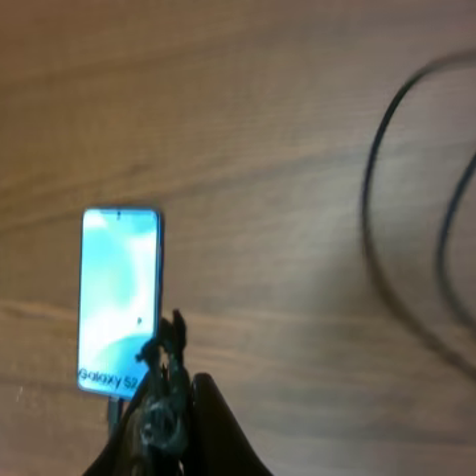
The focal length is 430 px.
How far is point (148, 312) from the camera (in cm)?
35.0
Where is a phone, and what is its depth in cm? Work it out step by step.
Location: (120, 230)
Endpoints: (116, 395), (123, 208)
Size in pixels = √((123 − 116)² + (395 − 208)²) = 187 px
True size ≈ 15.8 cm
Distance = focal length × true size ÷ size in pixels = 430 × 15.8 ÷ 187 = 36.3 cm
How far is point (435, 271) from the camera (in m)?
0.283
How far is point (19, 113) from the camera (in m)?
0.413
